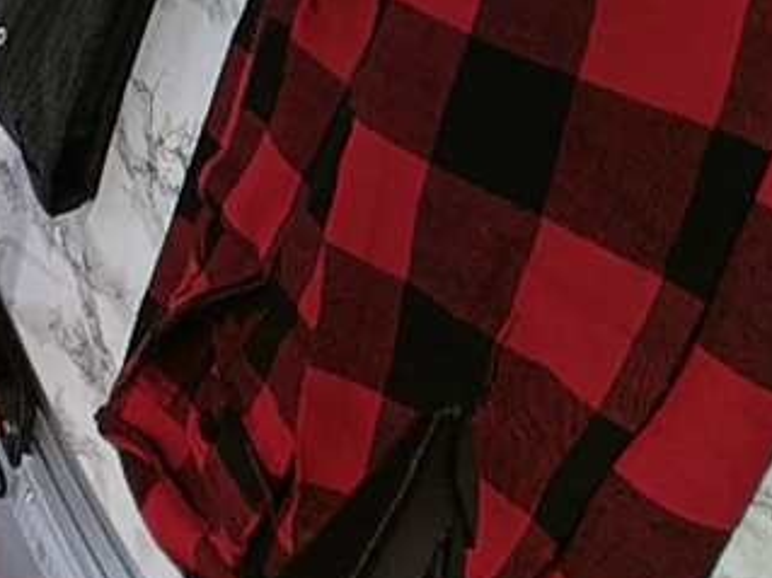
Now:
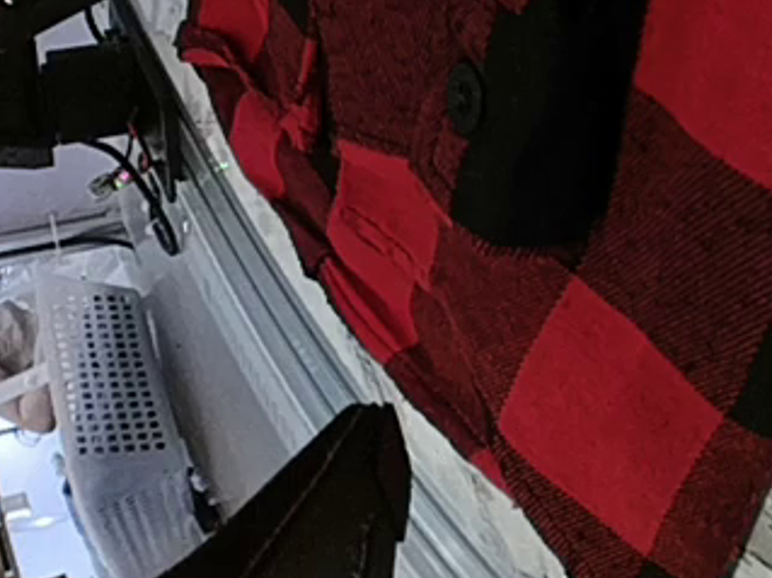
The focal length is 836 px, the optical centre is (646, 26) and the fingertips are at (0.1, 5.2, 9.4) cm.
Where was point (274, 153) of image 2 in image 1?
[192, 546]
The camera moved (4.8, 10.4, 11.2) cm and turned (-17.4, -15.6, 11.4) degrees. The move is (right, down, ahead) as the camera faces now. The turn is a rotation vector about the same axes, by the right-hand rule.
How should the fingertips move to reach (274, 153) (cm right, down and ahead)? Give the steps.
In image 1: (192, 546)
Lens distortion: too large to triangulate
Estimated depth: about 23.5 cm
Right of the camera: about -11.3 cm
Down from the camera: about 3.9 cm
From the fingertips = (right, down, depth) - fingertips = (-11.3, 3.9, 23.5) - (0.1, 5.2, 9.4) = (-11.4, -1.3, 14.1) cm
Between the fingers? no
